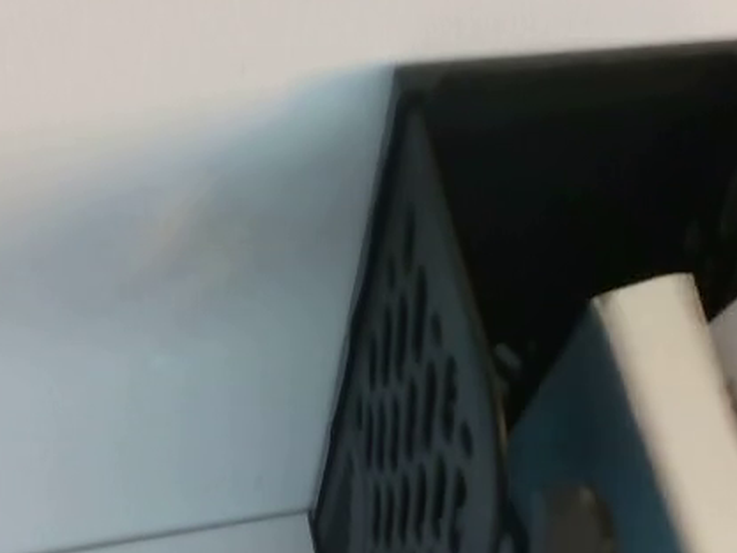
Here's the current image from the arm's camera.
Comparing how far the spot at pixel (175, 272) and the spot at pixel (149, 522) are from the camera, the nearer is the spot at pixel (175, 272).
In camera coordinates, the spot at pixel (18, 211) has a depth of 283 mm.
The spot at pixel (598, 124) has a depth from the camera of 300 mm.
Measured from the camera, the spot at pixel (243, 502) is 481 mm away.
